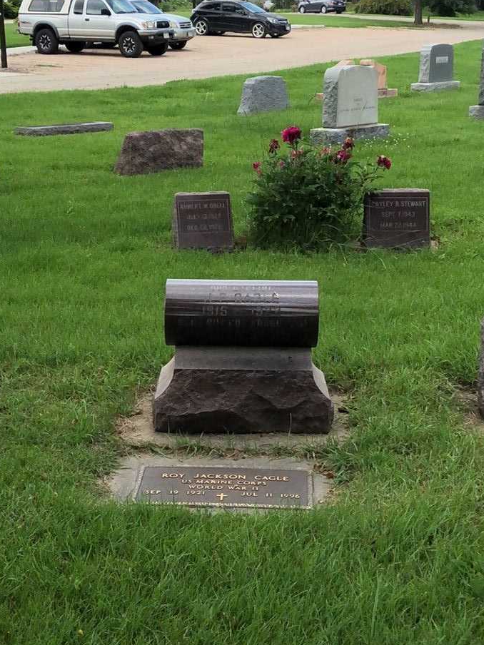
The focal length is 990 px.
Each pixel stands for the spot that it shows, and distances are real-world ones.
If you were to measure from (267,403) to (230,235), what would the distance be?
3.98 m

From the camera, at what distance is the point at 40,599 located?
3488mm

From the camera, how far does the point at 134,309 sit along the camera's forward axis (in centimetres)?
692

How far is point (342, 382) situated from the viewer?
5.72 metres

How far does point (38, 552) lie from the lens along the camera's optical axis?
150 inches

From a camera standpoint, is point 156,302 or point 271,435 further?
point 156,302

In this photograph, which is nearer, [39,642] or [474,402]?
[39,642]

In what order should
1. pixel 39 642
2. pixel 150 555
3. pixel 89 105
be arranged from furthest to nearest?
pixel 89 105 > pixel 150 555 > pixel 39 642

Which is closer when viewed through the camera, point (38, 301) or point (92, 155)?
point (38, 301)

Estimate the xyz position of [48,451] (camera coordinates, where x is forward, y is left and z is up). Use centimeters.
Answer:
(484, 96, -64)

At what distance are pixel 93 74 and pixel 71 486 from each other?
940 inches

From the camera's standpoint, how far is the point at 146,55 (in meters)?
33.9

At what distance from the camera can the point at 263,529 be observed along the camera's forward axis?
13.1 ft

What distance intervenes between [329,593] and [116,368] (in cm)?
270

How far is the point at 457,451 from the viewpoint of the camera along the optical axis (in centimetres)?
474

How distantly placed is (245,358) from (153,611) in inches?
78.6

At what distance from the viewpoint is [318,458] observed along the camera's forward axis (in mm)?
4887

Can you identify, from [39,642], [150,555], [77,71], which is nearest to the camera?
[39,642]

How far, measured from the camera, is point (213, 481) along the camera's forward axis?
460cm

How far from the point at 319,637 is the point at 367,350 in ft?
9.64

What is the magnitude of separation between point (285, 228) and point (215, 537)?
526cm

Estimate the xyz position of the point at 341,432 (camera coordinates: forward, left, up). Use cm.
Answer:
(516, -52, -58)

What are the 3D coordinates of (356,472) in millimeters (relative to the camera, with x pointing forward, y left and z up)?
(4683, -548, -719)
